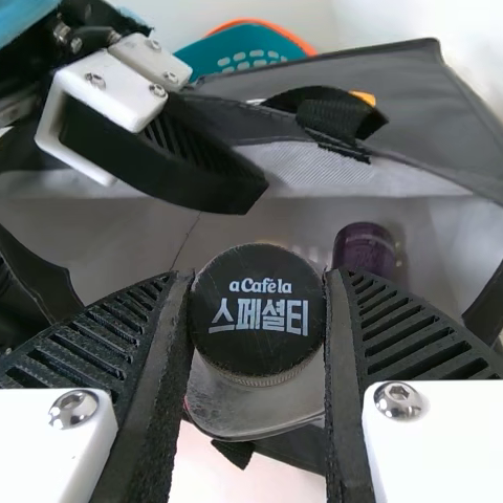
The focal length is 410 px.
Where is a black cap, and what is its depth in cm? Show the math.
Pixel: (257, 304)
Edges: (257, 244), (257, 385)
Size in the image = 385 - 244 = 141 px
Physical size ~ 3.7 cm
Distance from the camera = focal length * physical size / size in the image = 410 * 3.7 / 141 = 10.8 cm
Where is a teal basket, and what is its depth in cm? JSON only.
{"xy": [244, 46], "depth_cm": 73.4}
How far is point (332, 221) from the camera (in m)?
0.442
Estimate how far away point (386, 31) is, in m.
0.656
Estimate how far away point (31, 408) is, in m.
0.062
